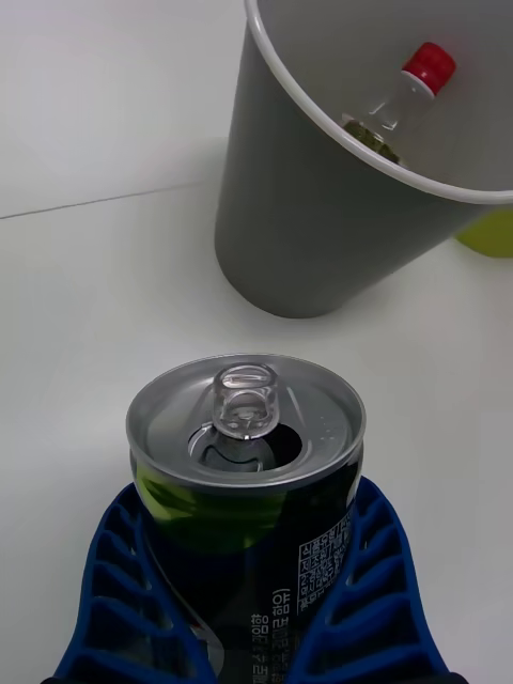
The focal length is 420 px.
Guess how far the spot at pixel [445, 351] is from the lens.
17.6 inches.
Report the depth difference of the spot at pixel [420, 498] with respect to the spot at pixel [401, 218].
6.8 inches.
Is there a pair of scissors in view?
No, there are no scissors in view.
Would you say the gray bin at [310, 235] or the spot at pixel [71, 41] is farther from the camera?
The spot at pixel [71, 41].
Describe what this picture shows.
A blue gripper holds an opened drink can near a gray bin with a red-capped bottle inside, on a white surface.
Taking the spot at pixel [253, 130] as the reference, how far behind it is the spot at pixel [243, 25] in depth?
10.5 inches.
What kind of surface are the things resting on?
A plain white surface
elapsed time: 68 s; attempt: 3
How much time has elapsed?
68 seconds
